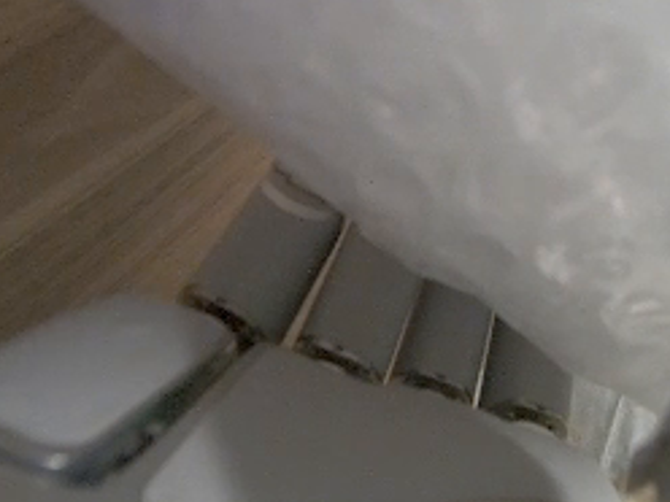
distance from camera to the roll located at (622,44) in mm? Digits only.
59
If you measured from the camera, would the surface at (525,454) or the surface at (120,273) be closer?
surface at (525,454)
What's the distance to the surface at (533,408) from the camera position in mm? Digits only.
93
